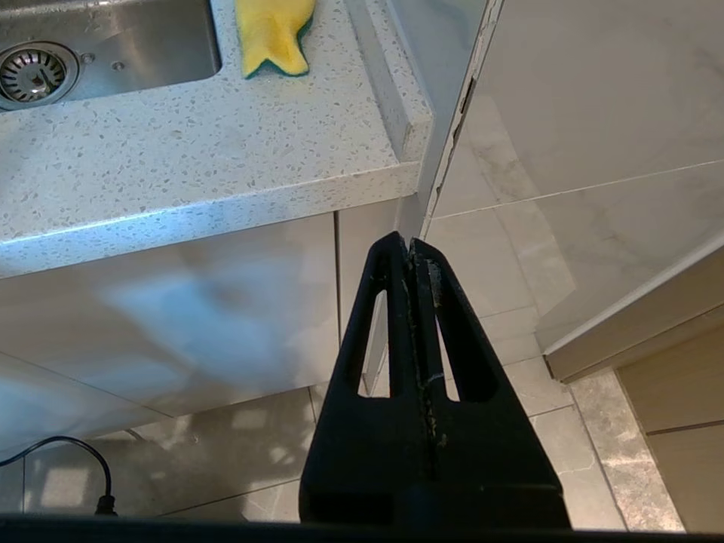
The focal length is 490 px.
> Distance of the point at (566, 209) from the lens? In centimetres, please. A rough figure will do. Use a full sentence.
Relative to the camera, the point at (566, 209) sits at a depth of 37 centimetres.
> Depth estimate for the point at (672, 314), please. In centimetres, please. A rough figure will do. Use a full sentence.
The camera is separated from the point at (672, 314) by 66 centimetres.
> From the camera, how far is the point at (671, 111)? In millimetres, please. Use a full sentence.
The point at (671, 111) is at a depth of 278 millimetres.
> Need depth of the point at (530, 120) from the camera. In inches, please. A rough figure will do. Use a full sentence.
The estimated depth of the point at (530, 120) from the camera is 10 inches.
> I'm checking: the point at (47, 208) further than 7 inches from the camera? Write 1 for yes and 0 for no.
1
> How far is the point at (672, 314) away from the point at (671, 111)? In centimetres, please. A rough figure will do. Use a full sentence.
The distance separating the point at (672, 314) and the point at (671, 111) is roughly 47 centimetres.
